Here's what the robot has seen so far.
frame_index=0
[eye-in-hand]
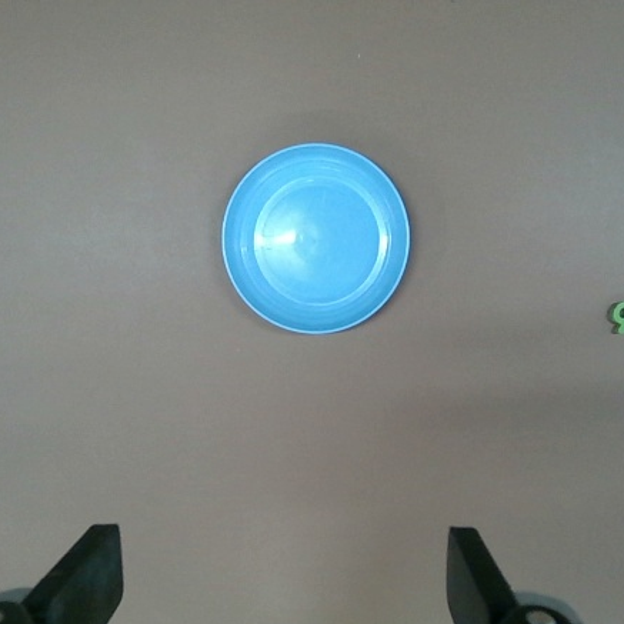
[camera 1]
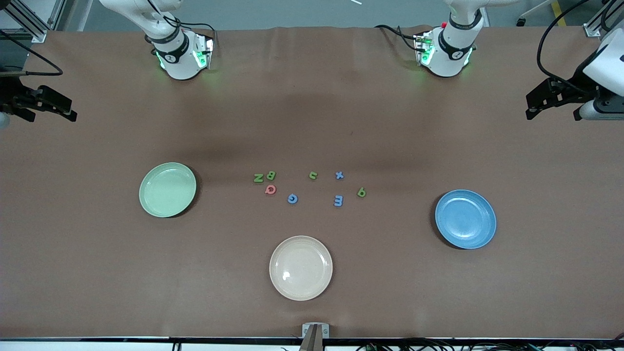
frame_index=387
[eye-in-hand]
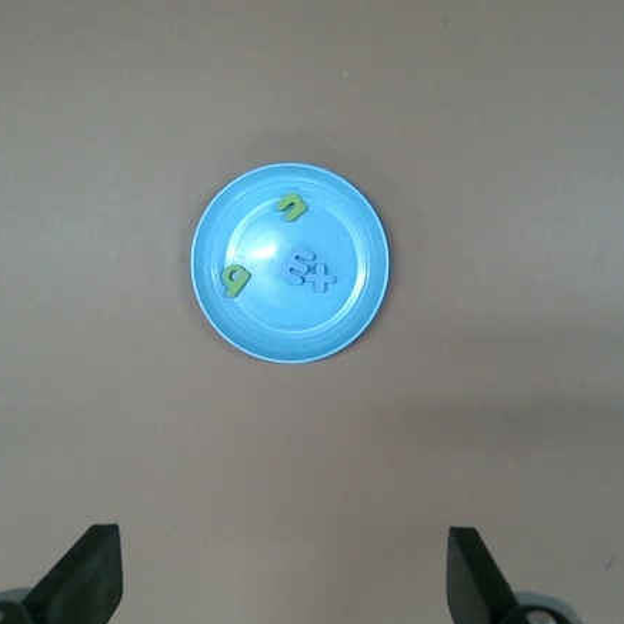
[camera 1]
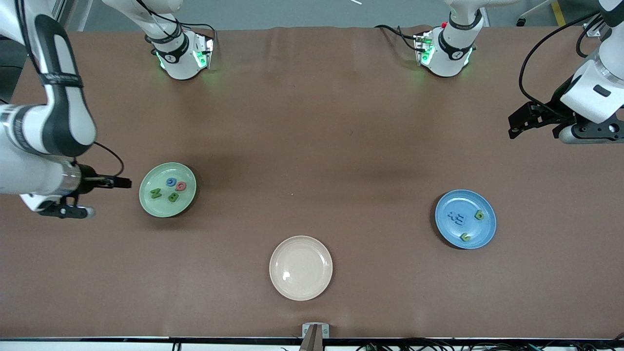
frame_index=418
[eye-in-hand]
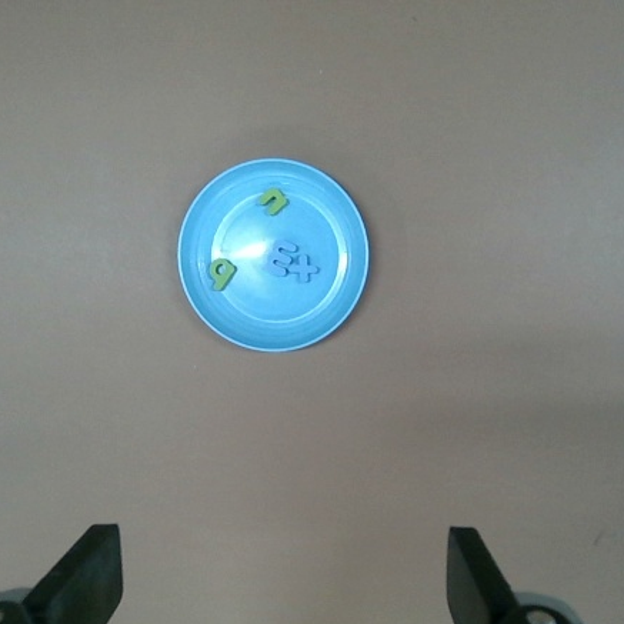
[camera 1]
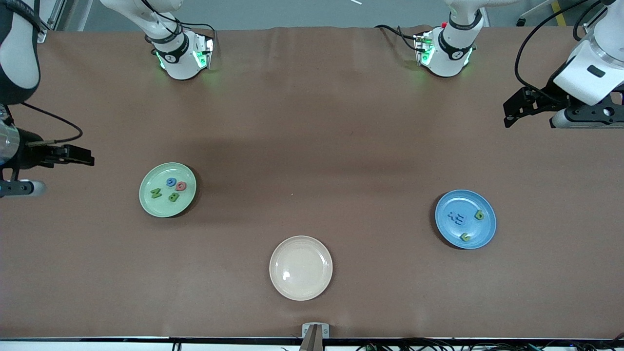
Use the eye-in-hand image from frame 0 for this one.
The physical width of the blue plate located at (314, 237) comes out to 0.20 metres.
